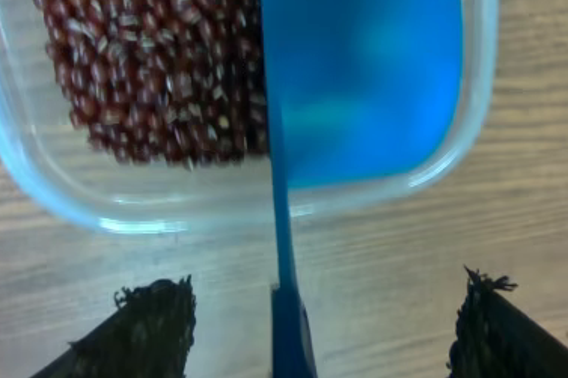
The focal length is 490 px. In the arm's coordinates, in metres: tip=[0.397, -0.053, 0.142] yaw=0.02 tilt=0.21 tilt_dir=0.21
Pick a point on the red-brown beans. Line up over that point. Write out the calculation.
Red-brown beans: pixel (155, 26)
Going straight down, the gripper lands at: (279, 127)
Error right in the picture ~ -0.039 m
Error up in the picture ~ 0.038 m
Picture right, in the arm's axes = (cos(yaw), sin(yaw)) = (cos(0.02), sin(0.02)) = (1.000, 0.020)
Picture up, in the arm's axes = (-sin(yaw), cos(yaw)) = (-0.020, 1.000)
Move = error right * picture right + error up * picture up = -0.039 * (1.000, 0.020) + 0.038 * (-0.020, 1.000) = (-0.040, 0.037) m
Goal = tip + move = (0.397, -0.053) + (-0.040, 0.037) = (0.357, -0.016) m
Length of the move = sqrt((-0.040)**2 + 0.037**2) = 0.054 m
Already lined up (within 0.02 m)? 0.054 >= 0.02, so no
